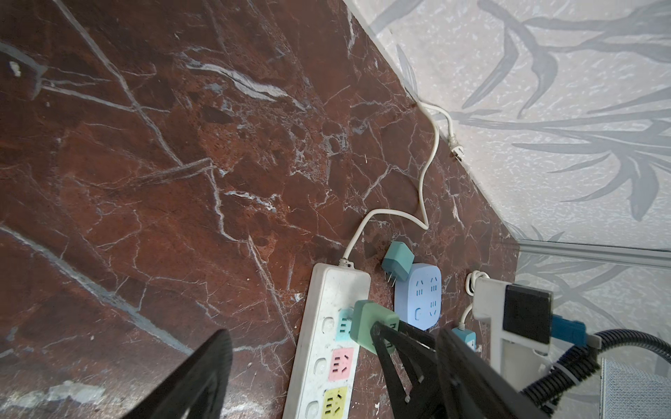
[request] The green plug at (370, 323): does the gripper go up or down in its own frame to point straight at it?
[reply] down
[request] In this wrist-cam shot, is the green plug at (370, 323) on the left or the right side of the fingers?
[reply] right
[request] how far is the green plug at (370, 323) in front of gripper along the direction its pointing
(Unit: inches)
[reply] about 4.4 in
